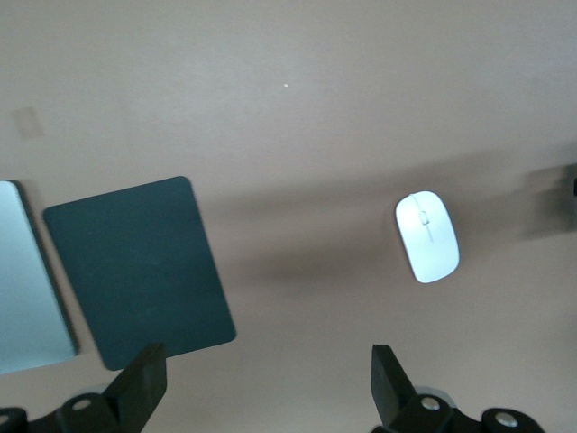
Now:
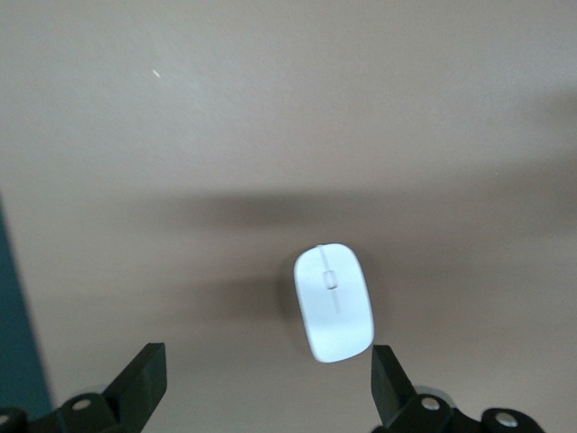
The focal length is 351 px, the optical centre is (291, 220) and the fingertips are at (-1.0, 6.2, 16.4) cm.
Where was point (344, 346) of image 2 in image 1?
[438, 269]
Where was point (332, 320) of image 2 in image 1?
[427, 248]
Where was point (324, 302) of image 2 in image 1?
[420, 235]
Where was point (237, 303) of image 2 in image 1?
[350, 248]
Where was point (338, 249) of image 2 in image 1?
[426, 195]
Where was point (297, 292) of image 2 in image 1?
[399, 230]
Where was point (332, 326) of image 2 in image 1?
[428, 253]
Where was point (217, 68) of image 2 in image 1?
[327, 74]
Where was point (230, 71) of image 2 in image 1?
[336, 75]
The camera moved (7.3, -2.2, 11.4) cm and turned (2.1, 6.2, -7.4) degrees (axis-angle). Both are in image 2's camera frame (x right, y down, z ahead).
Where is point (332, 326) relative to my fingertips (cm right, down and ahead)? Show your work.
Same point in image 1: (428, 253)
Lens distortion: small
With the camera's turn undone = (428, 253) rotated by (-2.1, -6.2, 7.4) degrees = (381, 279)
Shift in x = 381 - 332 = 49 px
Pixels from centre = 381 - 291 = 90 px
Depth = (focal length · move right - pixels from centre · move ahead) / shift = (351 · 7.3 - 90 · 11.4) / 49 = (2562.3 - 1026) / 49 = 1536.3 / 49 = 31.4 cm
Right of the camera = (x - centre x) · depth / focal length = (332 - 291) · 31.4 / 351 = 3.7 cm
Down from the camera = (y - centre y) · depth / focal length = (326 - 220) · 31.4 / 351 = 9.5 cm
Offset = (right, down, depth) - fingertips = (3.7, 9.5, 31.4) - (-1.0, 6.2, 16.4) = (4.7, 3.3, 15.0) cm
Would the fingertips close on that exact spot? no
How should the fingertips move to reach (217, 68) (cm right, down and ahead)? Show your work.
Same point in image 1: (327, 74)
Lens distortion: small
With the camera's turn undone = (327, 74) rotated by (-2.1, -6.2, 7.4) degrees = (306, 93)
Shift in x = 306 - 217 = 89 px
Pixels from centre = 306 - 291 = 15 px
Depth = (focal length · move right - pixels from centre · move ahead) / shift = (351 · 7.3 - 15 · 11.4) / 89 = (2562.3 - 171) / 89 = 2391.3 / 89 = 26.9 cm
Right of the camera ≈ -5.7 cm
Down from the camera ≈ -11.8 cm
Offset = (right, down, depth) - fingertips = (-5.7, -11.8, 26.9) - (-1.0, 6.2, 16.4) = (-4.7, -18.0, 10.5) cm
Would the fingertips close on that exact spot? no
